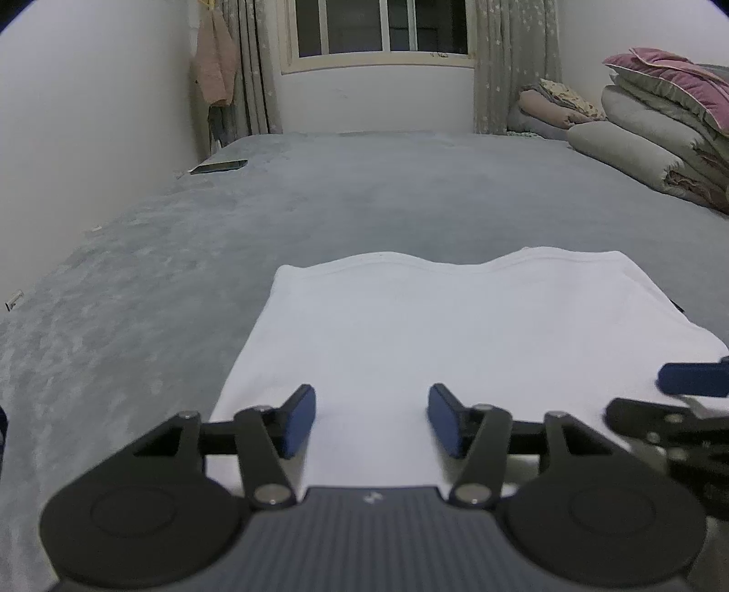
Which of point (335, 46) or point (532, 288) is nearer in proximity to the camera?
point (532, 288)

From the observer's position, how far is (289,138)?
121.3cm

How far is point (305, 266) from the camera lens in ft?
1.046

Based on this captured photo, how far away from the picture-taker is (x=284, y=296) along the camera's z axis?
0.243 metres

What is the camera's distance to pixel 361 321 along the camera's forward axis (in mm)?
208

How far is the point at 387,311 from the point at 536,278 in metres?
0.135

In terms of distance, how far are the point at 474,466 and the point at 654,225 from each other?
635 millimetres

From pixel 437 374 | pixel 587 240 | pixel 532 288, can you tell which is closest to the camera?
pixel 437 374

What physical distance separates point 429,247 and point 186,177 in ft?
2.609

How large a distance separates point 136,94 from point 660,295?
7.054 ft

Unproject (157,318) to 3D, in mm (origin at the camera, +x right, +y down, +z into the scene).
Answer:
(-193, 4, 255)

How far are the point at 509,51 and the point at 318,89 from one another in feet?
4.789

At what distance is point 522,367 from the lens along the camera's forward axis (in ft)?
0.572

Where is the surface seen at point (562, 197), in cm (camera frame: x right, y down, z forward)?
(33.6, -20.7, 51.4)

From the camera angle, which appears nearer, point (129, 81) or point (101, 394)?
point (101, 394)

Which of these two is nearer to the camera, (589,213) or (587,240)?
(587,240)

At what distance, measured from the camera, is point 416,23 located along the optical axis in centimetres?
189.8

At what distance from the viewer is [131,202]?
1322mm

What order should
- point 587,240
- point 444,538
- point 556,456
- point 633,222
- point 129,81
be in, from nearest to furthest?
point 444,538 → point 556,456 → point 587,240 → point 633,222 → point 129,81

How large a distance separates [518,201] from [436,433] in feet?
1.498

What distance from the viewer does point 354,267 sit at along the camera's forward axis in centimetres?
27.0

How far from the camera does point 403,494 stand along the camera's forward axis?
61 millimetres

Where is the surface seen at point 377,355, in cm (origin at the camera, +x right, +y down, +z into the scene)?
(0.1, 2.3, 18.5)
